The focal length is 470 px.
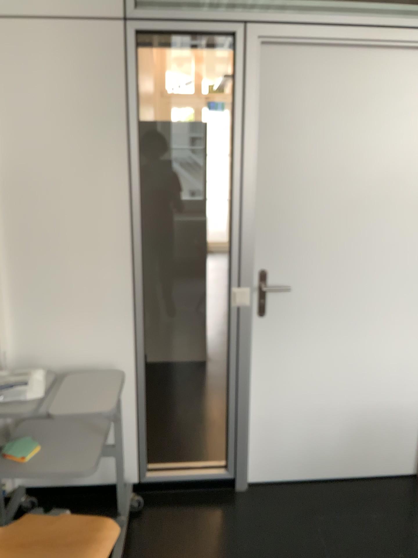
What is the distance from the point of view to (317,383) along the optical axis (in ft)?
7.61

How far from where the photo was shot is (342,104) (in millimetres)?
2020

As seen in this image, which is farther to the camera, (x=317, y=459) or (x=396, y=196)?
(x=317, y=459)

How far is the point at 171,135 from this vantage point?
3.47 metres

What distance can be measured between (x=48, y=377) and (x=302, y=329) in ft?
3.80

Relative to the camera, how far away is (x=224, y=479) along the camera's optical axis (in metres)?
2.38

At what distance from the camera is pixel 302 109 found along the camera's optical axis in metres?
2.01

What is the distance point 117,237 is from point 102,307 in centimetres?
32

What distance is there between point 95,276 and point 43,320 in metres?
0.31

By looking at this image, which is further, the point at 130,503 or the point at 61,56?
the point at 130,503

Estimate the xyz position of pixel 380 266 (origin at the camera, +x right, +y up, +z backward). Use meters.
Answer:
(0.81, 0.03, -2.20)

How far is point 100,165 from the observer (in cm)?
196

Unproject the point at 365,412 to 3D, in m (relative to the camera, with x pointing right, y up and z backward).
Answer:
(0.79, -0.70, -2.38)

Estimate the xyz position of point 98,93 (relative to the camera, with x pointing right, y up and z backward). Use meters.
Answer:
(-0.44, 0.72, -1.89)

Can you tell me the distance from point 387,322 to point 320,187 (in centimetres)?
74

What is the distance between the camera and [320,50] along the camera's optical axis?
6.41 feet

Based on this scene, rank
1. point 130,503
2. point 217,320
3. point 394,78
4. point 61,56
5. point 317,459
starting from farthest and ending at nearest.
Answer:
point 217,320 > point 317,459 > point 130,503 > point 394,78 > point 61,56

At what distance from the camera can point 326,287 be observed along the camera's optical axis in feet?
7.23

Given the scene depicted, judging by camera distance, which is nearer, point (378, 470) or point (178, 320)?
point (378, 470)

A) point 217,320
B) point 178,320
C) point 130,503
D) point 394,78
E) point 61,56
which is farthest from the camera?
point 217,320

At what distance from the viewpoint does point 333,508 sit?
2.26 metres

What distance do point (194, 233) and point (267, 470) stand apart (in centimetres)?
186

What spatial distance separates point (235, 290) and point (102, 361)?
2.26 feet
